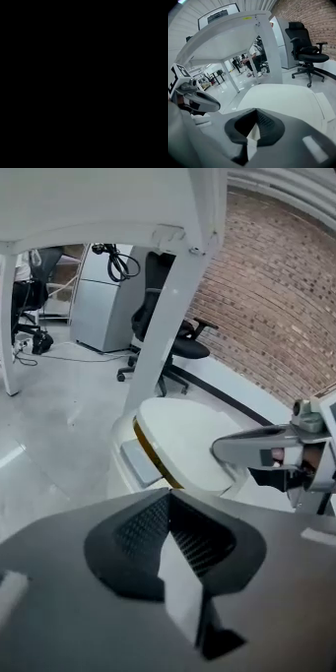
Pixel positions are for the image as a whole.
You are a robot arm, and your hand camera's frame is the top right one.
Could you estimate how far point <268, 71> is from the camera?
Approximately 1477 millimeters.
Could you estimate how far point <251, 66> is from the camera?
Approximately 1726 millimeters.
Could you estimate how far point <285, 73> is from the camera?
Approximately 1059 millimeters.
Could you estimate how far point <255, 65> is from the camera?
Approximately 1464 millimeters.
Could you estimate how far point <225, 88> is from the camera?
Approximately 1672 millimeters.
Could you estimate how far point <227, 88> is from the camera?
Approximately 1578 millimeters.
